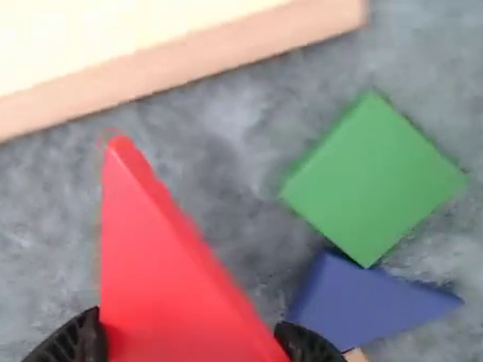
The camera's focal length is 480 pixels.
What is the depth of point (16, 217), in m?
0.14
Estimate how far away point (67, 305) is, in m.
0.16
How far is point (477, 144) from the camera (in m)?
0.14
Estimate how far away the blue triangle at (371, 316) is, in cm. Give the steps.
Real size ≈ 2.6 cm
Endpoints: (362, 345), (386, 271)
Size in pixels = √((386 - 362)² + (345 - 271)²) = 78 px
Distance from the camera = focal length · real size / size in pixels = 480 · 2.6 / 78 = 16.0 cm
